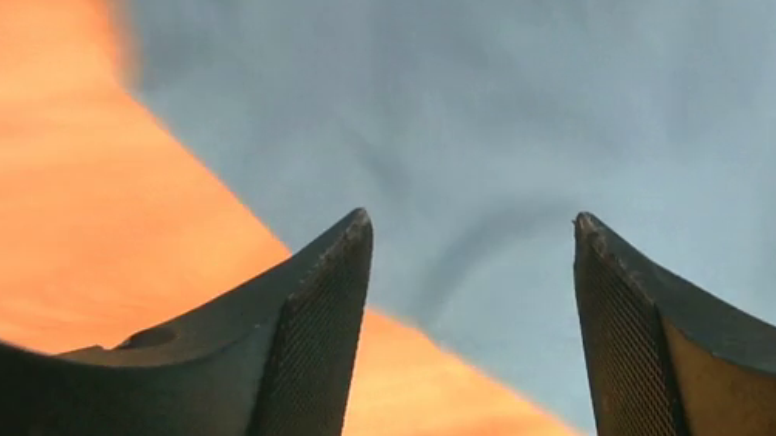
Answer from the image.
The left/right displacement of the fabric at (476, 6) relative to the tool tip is 0.1 cm right.
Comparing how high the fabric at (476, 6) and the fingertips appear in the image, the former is higher.
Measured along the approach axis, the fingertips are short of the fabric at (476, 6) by 13.7 cm.
